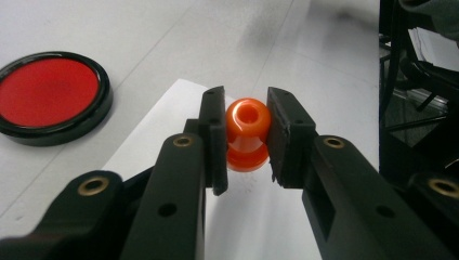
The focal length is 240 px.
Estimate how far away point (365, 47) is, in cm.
25.0
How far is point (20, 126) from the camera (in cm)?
13.1
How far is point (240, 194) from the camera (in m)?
0.145
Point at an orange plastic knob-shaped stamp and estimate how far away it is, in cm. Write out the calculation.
Position in the image: (247, 112)
Edges: (248, 99), (248, 171)
Apparent size = 171 − 99 = 72 px
Actual size ≈ 3.2 cm
Depth = focal length × actual size / apparent size = 240 × 3.2 / 72 = 10.7 cm
